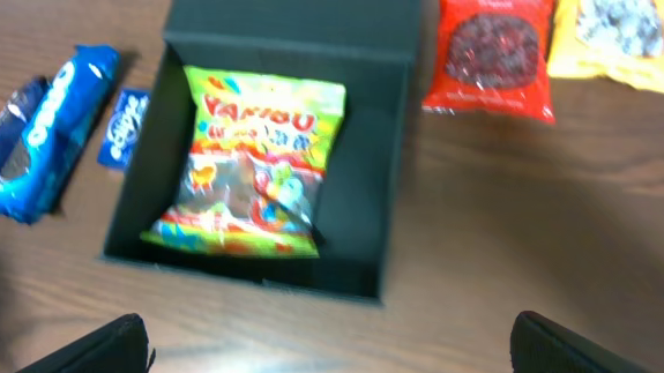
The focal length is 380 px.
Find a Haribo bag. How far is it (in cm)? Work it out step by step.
Location: (269, 116)
Endpoints: (228, 254), (260, 74)
Span in pixels = sqrt((260 - 228)**2 + (254 - 74)**2) = 183 px
Actual span ~ 15.7 cm
Depth = focal length * actual span / span in pixels = 380 * 15.7 / 183 = 32.6 cm
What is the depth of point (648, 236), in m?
0.313
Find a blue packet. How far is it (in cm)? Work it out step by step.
Location: (125, 122)
Endpoints: (110, 168), (136, 90)
Span in pixels = sqrt((136 - 110)**2 + (168 - 90)**2) = 82 px
Actual span ~ 7.9 cm
Depth = focal length * actual span / span in pixels = 380 * 7.9 / 82 = 36.6 cm
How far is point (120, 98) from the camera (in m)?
0.354
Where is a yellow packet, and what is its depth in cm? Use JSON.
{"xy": [612, 40], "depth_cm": 33.4}
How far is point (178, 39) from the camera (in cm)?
29.9
